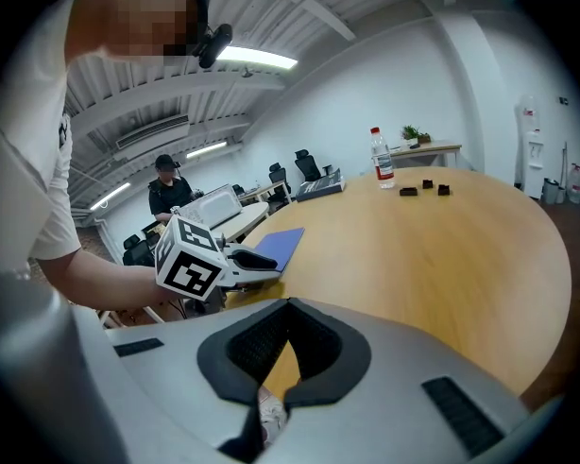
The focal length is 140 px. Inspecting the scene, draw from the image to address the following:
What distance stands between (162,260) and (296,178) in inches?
155.87

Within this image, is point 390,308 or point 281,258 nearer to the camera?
point 390,308

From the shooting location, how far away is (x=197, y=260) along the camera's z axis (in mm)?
140

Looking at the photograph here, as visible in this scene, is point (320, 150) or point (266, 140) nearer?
point (320, 150)

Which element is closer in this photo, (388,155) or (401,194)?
(401,194)

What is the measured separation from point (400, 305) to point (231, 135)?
5822 mm

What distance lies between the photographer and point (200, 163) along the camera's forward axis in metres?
3.984

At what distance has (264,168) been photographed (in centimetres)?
440.4

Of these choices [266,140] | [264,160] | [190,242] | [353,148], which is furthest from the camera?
[264,160]

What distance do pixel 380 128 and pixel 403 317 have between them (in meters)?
2.855

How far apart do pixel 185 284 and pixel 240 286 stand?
0.280 ft

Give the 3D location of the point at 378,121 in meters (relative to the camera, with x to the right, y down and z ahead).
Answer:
(1.470, -1.825, 1.783)

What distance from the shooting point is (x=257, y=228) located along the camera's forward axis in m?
0.649

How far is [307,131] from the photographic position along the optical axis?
2.750 metres

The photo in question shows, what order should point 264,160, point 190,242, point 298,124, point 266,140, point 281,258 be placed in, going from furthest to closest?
1. point 264,160
2. point 266,140
3. point 298,124
4. point 281,258
5. point 190,242

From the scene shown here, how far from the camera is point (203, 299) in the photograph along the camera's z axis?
162mm

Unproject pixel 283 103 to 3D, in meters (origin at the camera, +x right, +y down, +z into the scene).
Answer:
(-0.139, -2.959, 2.616)

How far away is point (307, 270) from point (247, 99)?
4244mm

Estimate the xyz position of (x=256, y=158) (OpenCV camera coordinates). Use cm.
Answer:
(-111.2, -244.3, 435.1)

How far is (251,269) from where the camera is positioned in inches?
9.11

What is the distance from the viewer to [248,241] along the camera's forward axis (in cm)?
54.0

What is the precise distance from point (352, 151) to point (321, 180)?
226.0cm

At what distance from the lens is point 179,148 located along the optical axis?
10.606 ft
